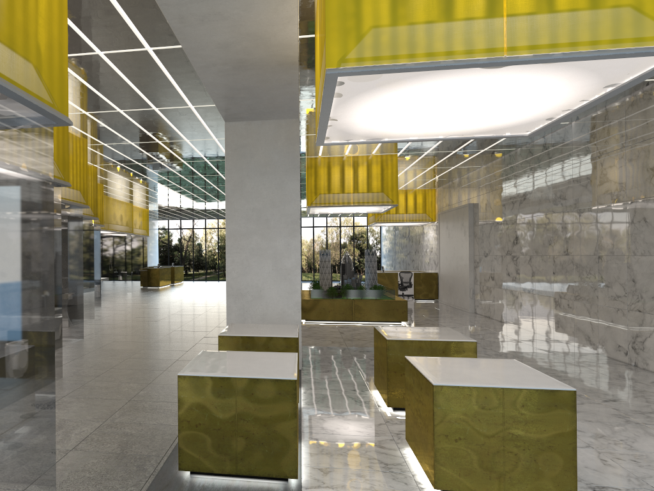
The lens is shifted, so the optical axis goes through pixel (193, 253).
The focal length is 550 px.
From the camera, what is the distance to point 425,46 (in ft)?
16.1

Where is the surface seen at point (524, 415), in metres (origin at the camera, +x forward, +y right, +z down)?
(5.28, 3.19, 1.56)

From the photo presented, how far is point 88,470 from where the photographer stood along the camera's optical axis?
6219mm

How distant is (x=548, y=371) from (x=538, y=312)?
6.14 meters

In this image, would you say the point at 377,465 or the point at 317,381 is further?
the point at 317,381

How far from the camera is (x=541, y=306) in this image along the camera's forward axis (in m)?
16.4

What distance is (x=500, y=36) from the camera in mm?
4783

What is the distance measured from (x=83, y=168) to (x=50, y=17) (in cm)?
1052

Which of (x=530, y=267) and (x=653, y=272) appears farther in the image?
(x=530, y=267)

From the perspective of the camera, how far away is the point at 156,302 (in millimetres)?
28754

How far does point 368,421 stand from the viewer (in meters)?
7.99

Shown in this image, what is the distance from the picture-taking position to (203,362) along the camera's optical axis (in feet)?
21.6

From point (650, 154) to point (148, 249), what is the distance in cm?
4039

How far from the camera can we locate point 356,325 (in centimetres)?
1879

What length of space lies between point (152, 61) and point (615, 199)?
11.0 meters

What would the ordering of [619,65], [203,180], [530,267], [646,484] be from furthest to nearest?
[203,180]
[530,267]
[646,484]
[619,65]

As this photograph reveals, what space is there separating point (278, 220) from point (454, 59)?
6.97m

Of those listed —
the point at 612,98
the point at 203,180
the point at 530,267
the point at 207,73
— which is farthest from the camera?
the point at 203,180

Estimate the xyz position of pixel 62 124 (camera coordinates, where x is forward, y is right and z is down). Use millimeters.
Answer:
(5874, -1414, -1387)

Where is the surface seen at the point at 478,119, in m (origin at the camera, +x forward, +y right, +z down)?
(6.89, 3.60, -1.70)

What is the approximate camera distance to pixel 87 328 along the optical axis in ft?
60.0

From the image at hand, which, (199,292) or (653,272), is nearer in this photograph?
(653,272)

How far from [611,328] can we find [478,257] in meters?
9.73
